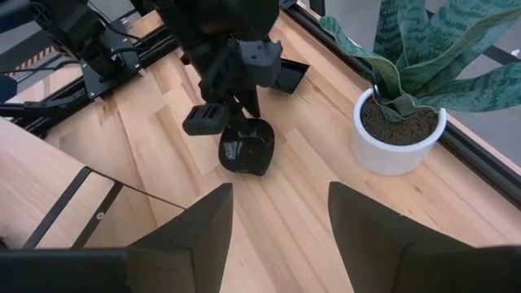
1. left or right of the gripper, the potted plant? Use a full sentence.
In this image, the potted plant sits on the gripper's right.
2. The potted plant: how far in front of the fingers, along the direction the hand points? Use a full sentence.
The approach depth from the fingertips to the potted plant is about 149 mm.
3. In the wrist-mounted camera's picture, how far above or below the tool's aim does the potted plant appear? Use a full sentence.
On the wrist cam picture, the potted plant is away from where the fingers aim, vertically, by 57 mm up.
